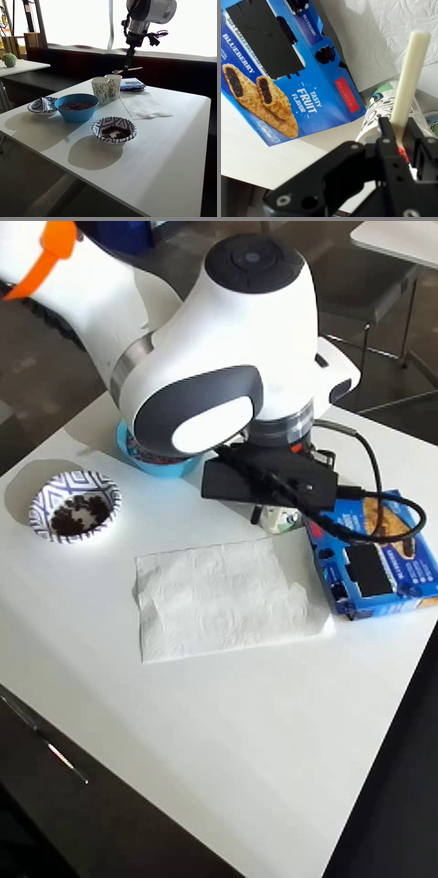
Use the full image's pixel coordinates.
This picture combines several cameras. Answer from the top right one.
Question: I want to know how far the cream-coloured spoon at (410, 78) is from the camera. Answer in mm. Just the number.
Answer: 132

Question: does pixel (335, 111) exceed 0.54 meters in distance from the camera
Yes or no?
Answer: No.

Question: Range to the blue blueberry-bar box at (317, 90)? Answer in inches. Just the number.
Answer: 11.0

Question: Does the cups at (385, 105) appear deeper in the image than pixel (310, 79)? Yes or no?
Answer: No.

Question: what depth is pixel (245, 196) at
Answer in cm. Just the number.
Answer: 146.3

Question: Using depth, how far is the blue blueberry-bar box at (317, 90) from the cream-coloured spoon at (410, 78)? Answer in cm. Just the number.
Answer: 16.1

